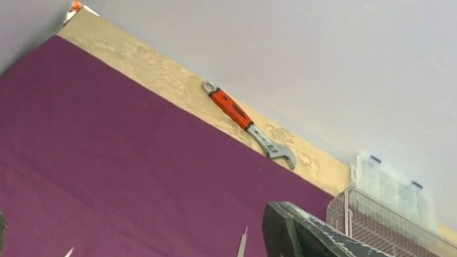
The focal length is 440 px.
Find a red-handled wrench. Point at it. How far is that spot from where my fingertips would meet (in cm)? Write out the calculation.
Where the fingertips would meet: pixel (140, 208), depth ≈ 14.8 cm
Red-handled wrench: pixel (277, 150), depth ≈ 88.6 cm
Forward = object depth − fingertip depth = 88.6 − 14.8 = 73.8 cm
Right of the fingertips ≈ 24.0 cm
Down from the fingertips ≈ 0.4 cm
Straight-line distance = √(forward² + right² + down²) = √(73.8² + 24.0² + 0.4²) = 77.6 cm
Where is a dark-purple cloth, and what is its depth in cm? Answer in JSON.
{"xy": [114, 177], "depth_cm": 69.8}
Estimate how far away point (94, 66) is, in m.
0.821
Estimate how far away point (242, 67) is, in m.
0.906
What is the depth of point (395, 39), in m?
0.774
